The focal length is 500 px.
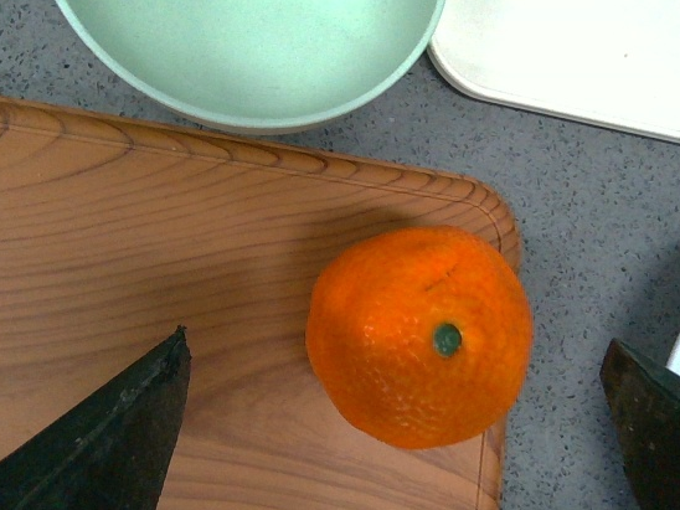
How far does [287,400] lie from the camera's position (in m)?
0.193

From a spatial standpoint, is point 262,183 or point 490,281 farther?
point 262,183

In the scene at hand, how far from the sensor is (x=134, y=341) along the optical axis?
0.608ft

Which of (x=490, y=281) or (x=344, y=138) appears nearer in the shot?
(x=490, y=281)

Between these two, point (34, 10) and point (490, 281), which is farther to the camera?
point (34, 10)

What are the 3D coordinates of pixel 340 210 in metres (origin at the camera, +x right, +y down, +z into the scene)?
(0.000, -0.018, 0.205)

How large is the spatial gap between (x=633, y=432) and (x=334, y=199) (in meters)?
0.140

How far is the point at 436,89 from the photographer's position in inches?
9.09

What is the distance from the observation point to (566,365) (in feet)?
0.747

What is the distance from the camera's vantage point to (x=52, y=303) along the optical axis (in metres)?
0.181

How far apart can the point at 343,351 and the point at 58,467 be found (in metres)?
0.084

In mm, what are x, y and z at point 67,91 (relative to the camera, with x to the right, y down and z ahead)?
(-109, -66, 199)

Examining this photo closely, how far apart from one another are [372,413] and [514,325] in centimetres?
4.8

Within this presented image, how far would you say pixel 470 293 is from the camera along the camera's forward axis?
13.9cm

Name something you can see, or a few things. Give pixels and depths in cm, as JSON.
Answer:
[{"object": "orange", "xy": [420, 335], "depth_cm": 13.4}]

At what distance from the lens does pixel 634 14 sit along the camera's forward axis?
0.256m

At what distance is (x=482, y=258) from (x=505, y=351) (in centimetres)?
2.8

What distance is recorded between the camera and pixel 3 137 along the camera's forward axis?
184 millimetres
